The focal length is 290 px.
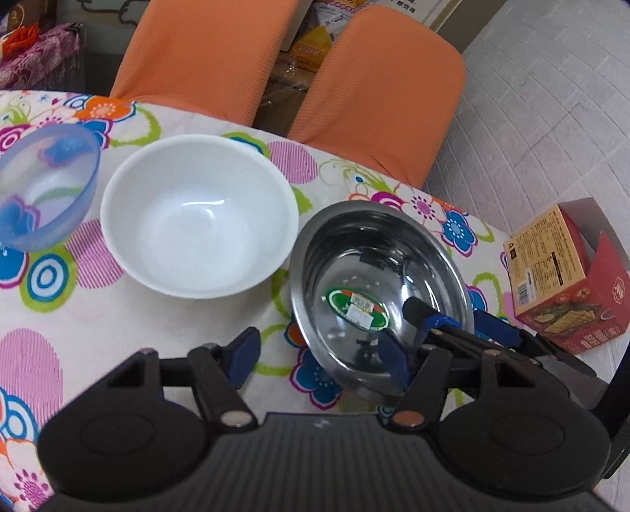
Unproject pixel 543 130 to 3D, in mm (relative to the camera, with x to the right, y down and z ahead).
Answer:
(527, -318, 507)

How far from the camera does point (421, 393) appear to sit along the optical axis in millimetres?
71

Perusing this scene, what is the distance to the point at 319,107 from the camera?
0.602 meters

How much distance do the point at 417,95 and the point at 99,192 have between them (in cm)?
69.4

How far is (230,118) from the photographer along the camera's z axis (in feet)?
1.857

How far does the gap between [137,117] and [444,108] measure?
692 millimetres

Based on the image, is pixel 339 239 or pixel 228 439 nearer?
pixel 228 439

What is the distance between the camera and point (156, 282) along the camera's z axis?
0.123 m

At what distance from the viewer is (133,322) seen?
14.3 cm

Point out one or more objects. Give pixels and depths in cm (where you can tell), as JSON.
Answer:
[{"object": "round white ceramic bowl", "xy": [199, 215], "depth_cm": 18.9}, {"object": "translucent pale blue plastic bowl", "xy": [43, 189]}, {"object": "worktop", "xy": [118, 315], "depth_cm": 14.0}]

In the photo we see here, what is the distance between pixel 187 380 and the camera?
8.1 cm

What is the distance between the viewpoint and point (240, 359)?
0.355 feet

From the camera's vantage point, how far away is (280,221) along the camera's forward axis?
170 mm

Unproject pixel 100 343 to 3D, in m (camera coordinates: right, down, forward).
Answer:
(-0.129, 0.047, 0.127)

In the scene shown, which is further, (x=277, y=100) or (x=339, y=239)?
(x=277, y=100)

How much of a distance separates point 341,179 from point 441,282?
14.1 centimetres

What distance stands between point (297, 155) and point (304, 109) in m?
0.413

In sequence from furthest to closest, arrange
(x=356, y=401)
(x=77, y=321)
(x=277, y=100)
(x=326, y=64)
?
(x=277, y=100) > (x=326, y=64) > (x=356, y=401) > (x=77, y=321)
